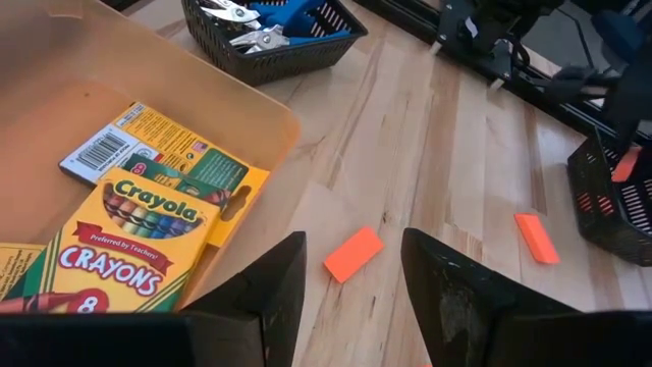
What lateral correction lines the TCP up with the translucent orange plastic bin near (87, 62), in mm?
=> Approximately 195 millimeters left.
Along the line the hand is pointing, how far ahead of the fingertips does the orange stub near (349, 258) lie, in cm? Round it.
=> I'd say 12 centimeters.
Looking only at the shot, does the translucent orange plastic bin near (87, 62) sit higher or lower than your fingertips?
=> In the shot, the translucent orange plastic bin near (87, 62) appears higher than the fingertips.
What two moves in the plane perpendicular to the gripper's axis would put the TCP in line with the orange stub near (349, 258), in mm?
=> Move 6 millimeters right and 78 millimeters down.
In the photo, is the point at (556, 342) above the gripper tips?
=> No.
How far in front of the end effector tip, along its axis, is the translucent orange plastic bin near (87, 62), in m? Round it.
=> Approximately 0.17 meters.
